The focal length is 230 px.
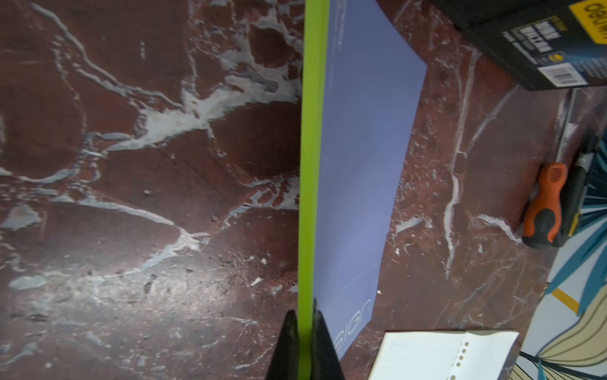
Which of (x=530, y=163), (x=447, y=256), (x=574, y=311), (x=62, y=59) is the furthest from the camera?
(x=574, y=311)

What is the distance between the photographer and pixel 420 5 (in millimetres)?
174

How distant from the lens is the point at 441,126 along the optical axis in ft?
0.689

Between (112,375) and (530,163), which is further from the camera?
(530,163)

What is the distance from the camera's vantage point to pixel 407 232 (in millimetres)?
221

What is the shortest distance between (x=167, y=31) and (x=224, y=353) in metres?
0.195

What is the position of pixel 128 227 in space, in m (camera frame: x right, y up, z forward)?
(-0.097, -0.019, 0.128)

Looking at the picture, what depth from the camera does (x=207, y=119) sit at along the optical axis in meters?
0.133

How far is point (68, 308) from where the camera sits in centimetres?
12.5

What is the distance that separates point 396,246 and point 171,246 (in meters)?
0.187

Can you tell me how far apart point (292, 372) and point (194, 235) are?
0.103 meters

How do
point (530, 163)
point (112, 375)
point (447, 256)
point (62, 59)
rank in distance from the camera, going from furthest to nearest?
point (530, 163) → point (447, 256) → point (112, 375) → point (62, 59)

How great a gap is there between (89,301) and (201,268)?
59 millimetres

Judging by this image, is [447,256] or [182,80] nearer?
[182,80]

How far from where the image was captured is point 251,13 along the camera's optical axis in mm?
130

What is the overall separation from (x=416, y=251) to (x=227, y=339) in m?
0.187

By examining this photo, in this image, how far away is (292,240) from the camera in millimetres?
172

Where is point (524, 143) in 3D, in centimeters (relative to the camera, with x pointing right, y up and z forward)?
(25.8, 5.1, 27.0)

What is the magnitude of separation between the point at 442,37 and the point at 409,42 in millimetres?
36

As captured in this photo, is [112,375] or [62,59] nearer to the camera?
[62,59]

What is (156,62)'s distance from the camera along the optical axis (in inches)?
4.64

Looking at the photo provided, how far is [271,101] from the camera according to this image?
145 mm

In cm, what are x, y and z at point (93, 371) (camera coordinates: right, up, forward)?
(-12.5, -10.1, 13.6)
